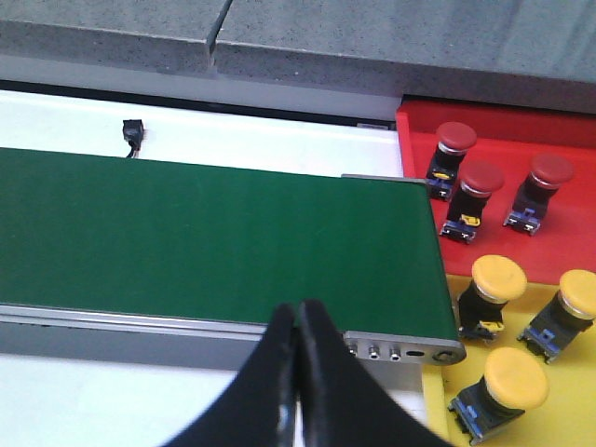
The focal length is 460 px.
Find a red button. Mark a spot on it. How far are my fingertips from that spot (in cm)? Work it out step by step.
Where the fingertips would meet: at (307, 338), depth ≈ 11.7 cm
Red button: at (456, 135), depth ≈ 43.6 cm
Ahead = object depth - fingertip depth = 43.6 - 11.7 = 31.9 cm
Right of the fingertips ≈ 15.0 cm
Down from the fingertips ≈ -10.5 cm
Straight-line distance = √(ahead² + right² + down²) = √(31.9² + 15.0² + (-10.5)²) = 36.8 cm
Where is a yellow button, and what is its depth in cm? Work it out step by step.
Position in the image: (516, 379)
Edges: (485, 378), (546, 378)
Span in the image = 546 - 485 = 61 px
Real span ≈ 3.5 cm
Depth = focal length × real span / span in the image = 460 × 3.5 / 61 = 26.4 cm
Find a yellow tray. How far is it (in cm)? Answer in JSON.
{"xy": [563, 421], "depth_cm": 33.4}
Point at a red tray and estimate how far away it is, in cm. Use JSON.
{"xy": [512, 134], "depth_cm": 55.2}
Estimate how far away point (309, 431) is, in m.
0.070
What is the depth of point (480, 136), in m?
0.557
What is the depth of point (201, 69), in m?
0.515
